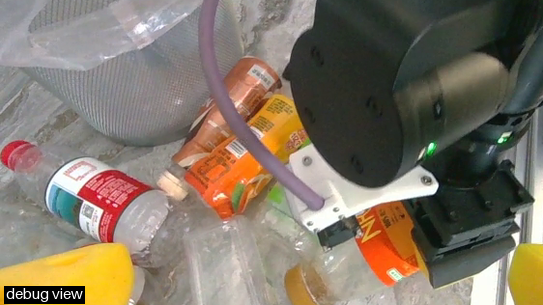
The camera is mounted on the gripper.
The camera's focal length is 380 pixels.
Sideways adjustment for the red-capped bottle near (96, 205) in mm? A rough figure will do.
left 193 millimeters
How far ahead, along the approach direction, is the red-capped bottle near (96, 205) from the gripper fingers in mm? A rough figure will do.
194 millimeters
